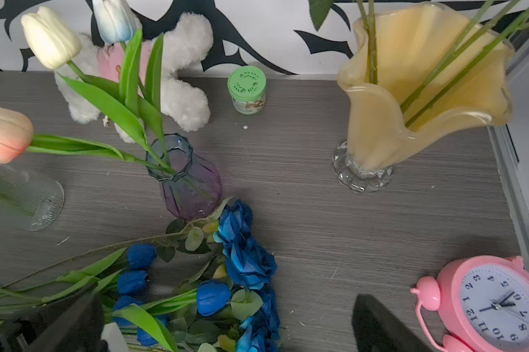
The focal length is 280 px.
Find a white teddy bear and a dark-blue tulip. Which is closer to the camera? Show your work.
White teddy bear: at (189, 42), depth: about 46.4 cm
Dark-blue tulip: at (214, 294), depth: about 32.0 cm
Comparison: 32.0 < 46.4
Answer: dark-blue tulip
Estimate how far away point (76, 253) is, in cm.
45.9
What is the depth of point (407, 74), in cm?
31.0
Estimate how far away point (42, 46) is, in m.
0.224
